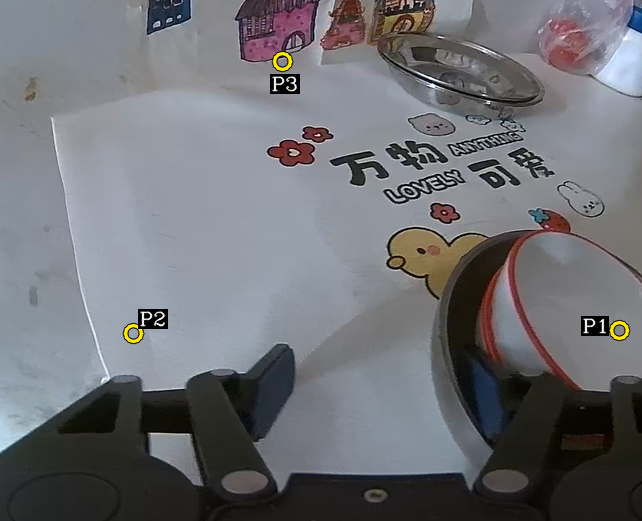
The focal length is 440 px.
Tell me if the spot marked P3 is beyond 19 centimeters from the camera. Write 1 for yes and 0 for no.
1
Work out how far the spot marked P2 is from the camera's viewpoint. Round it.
19 centimeters
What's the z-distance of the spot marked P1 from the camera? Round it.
15 centimeters
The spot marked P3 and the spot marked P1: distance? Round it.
35 centimeters
